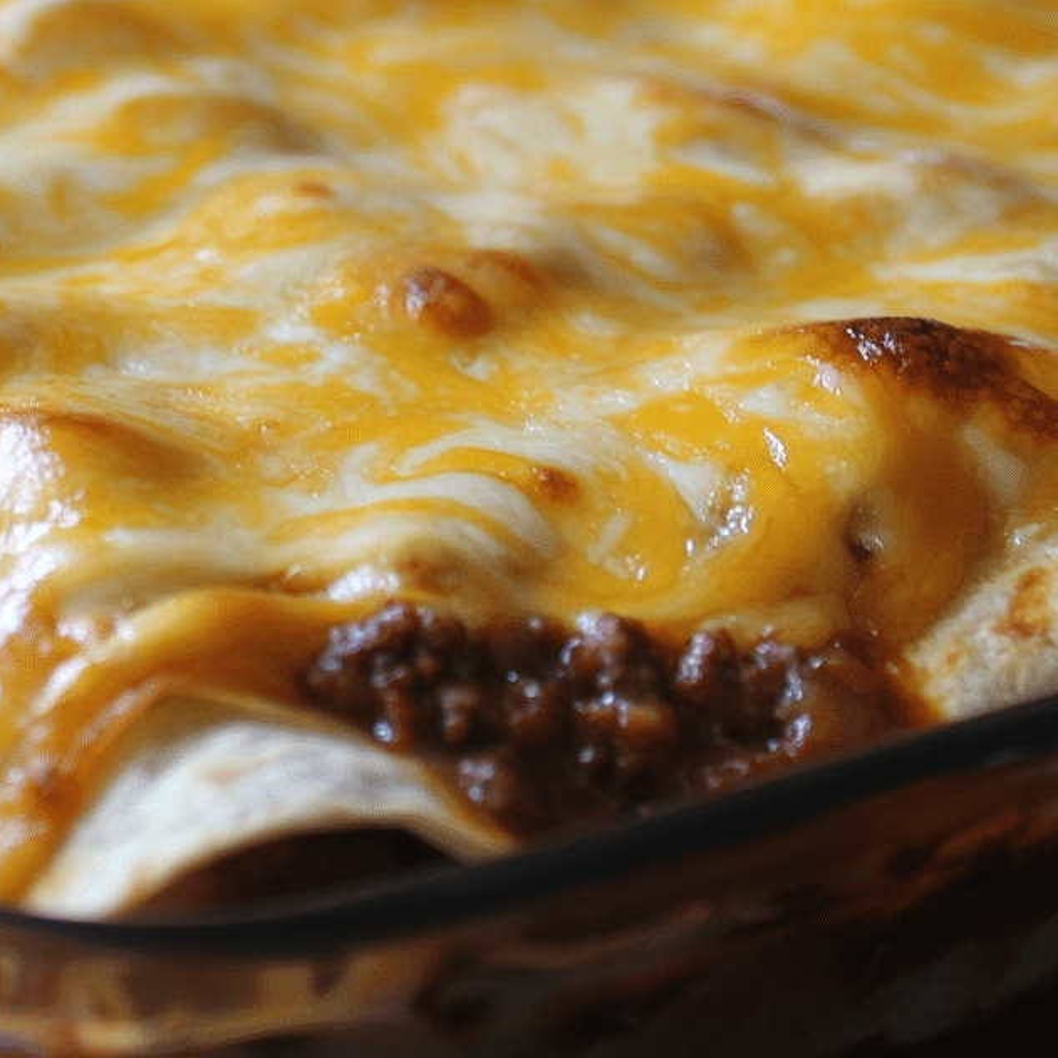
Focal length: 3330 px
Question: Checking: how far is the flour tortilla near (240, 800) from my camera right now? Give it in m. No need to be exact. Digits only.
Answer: 0.41

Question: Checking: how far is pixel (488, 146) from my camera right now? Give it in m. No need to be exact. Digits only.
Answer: 0.60

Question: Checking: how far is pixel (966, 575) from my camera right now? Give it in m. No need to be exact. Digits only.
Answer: 0.48

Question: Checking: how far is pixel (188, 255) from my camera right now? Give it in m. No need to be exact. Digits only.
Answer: 0.54

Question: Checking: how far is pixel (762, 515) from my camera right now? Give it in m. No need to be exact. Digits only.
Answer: 0.47

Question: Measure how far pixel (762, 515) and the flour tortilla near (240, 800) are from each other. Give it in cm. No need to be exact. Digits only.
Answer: 10

